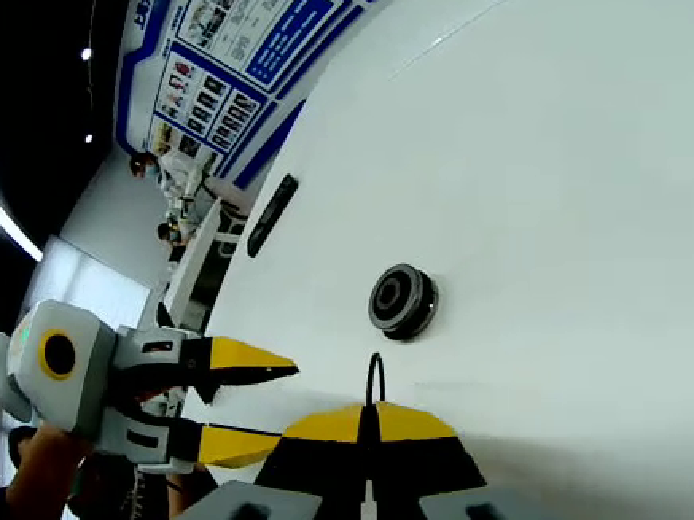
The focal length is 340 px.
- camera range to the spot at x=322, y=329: 27.8 cm.
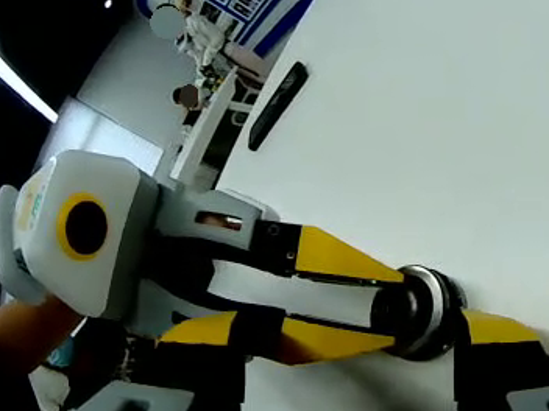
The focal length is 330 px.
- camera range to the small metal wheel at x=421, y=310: 11.8 cm.
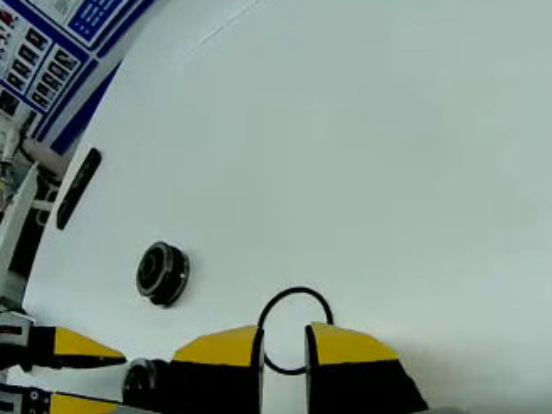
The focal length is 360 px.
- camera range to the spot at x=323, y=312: 15.5 cm.
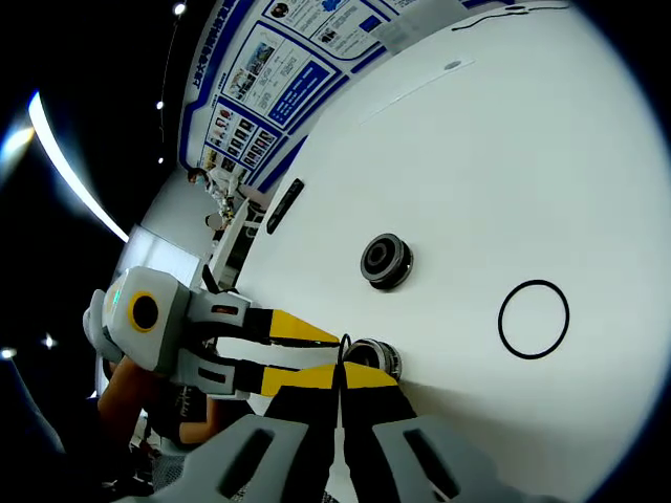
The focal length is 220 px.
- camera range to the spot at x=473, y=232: 13.3 cm.
